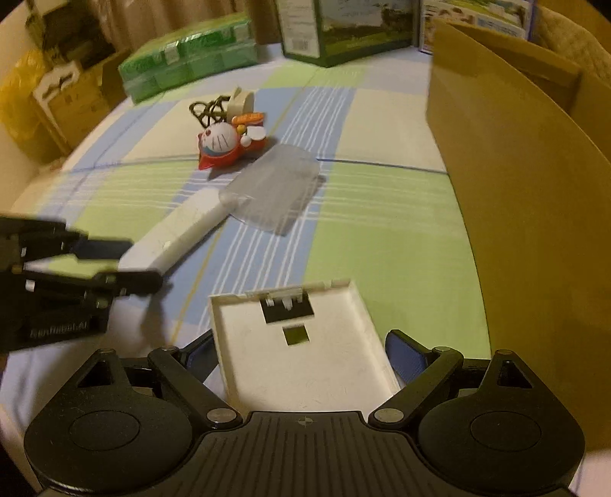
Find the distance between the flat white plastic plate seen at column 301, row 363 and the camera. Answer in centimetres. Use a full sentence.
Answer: The distance from the camera to the flat white plastic plate seen at column 301, row 363 is 13.3 centimetres.
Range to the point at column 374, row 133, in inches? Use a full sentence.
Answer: The point at column 374, row 133 is at a depth of 10.7 inches.
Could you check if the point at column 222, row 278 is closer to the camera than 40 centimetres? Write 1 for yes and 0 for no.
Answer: 1
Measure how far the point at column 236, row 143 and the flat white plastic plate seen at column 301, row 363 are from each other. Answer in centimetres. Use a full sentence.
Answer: Going straight from the point at column 236, row 143 to the flat white plastic plate seen at column 301, row 363 covers 20.9 centimetres.
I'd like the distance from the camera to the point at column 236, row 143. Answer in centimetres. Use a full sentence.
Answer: The estimated depth of the point at column 236, row 143 from the camera is 24.8 centimetres.
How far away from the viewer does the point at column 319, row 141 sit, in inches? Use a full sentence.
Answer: The distance between the lens and the point at column 319, row 141 is 10.7 inches.
